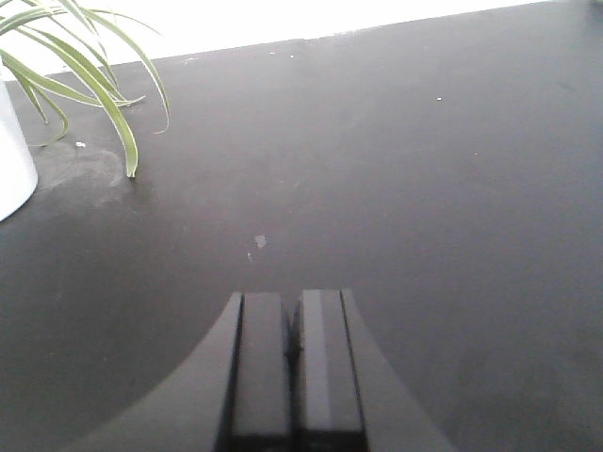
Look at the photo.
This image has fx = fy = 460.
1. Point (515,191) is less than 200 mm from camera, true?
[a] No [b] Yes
a
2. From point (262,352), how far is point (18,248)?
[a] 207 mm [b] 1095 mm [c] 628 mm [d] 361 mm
d
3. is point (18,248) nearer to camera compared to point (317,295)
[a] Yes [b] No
b
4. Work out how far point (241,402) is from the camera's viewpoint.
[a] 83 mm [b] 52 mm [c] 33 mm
a
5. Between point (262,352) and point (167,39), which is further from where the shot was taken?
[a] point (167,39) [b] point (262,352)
a
